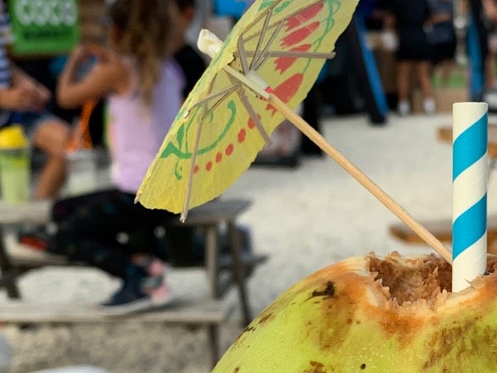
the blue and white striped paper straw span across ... 0.008 m
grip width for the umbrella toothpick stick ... 0.002 m
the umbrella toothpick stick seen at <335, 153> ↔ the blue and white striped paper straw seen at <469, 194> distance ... 0.037 m
